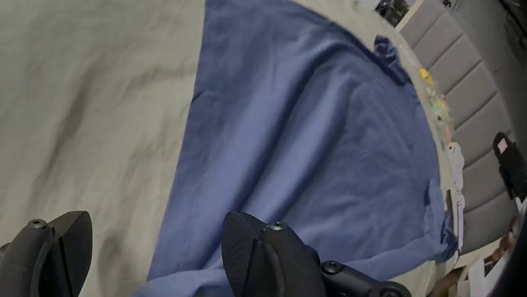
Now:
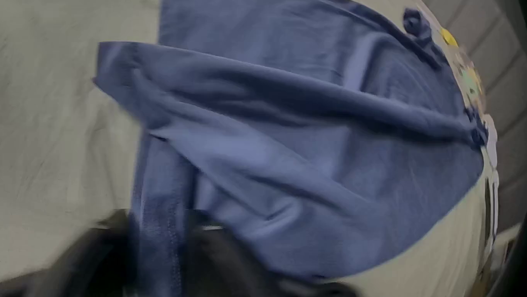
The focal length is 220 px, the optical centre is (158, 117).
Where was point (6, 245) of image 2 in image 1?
[105, 81]
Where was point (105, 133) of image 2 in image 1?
[178, 38]
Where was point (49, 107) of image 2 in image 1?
[142, 21]
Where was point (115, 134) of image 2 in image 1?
[184, 39]
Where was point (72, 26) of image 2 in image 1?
out of view
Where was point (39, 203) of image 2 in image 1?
[136, 61]
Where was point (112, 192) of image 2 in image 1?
[183, 62]
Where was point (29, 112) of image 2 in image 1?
[127, 21]
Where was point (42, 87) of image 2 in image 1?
[135, 11]
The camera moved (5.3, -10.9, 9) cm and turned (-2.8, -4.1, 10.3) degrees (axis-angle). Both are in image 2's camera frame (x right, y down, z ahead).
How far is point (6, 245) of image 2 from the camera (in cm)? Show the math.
Same point in image 1: (105, 81)
Lens distortion: too large to triangulate
Depth by eye ≈ 9.6 cm
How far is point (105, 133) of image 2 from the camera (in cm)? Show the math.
Same point in image 1: (178, 38)
Lens distortion: small
With the camera's turn undone = (178, 38) rotated by (2.8, 4.1, -10.3) degrees = (179, 21)
Disparity in y = 21 - 133 = -112 px
Pixels from centre = 21 - 117 = -96 px
Depth = (focal length × move down - pixels from centre × move ahead) / disparity = (220 × (-10.9) - (-96) × 9) / (-112) = (-2398 - (-864)) / (-112) = -1534 / (-112) = 13.7 cm
